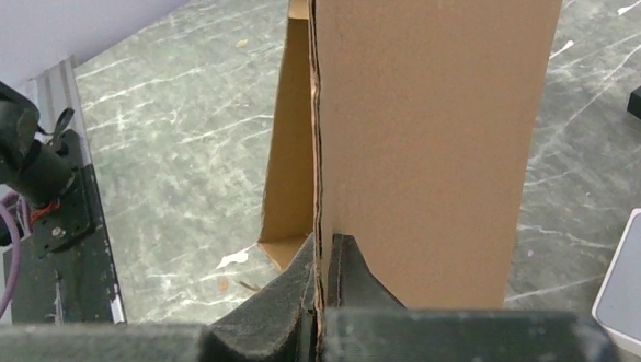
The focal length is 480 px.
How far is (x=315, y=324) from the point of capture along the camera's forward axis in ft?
0.26

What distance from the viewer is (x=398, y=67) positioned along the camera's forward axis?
14.2 cm

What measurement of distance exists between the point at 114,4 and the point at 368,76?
2.536ft

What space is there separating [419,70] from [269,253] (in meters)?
0.34

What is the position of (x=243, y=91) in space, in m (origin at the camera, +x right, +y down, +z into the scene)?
(-0.098, -0.116, 0.622)

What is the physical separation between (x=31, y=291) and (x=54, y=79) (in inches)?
15.68

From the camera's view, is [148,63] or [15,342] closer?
[15,342]

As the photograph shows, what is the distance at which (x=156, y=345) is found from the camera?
3.3 cm

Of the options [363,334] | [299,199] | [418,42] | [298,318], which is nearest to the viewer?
[363,334]

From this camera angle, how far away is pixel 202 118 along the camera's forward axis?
61.8cm

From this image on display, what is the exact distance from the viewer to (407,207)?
159 mm

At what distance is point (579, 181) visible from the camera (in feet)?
1.32

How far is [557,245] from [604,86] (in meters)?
0.18

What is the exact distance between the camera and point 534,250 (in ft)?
1.25

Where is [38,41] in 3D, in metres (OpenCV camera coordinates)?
(-0.442, -0.221, 0.776)

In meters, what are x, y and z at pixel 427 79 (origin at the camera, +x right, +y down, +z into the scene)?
(0.035, -0.033, 0.151)

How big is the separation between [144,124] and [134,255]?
204 mm

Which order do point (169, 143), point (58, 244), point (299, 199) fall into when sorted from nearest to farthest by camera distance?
point (299, 199), point (58, 244), point (169, 143)

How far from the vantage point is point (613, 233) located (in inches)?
14.46

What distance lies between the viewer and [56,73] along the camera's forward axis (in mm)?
799

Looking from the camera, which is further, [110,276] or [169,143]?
[169,143]

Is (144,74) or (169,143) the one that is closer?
(169,143)

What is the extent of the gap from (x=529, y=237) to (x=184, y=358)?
403mm
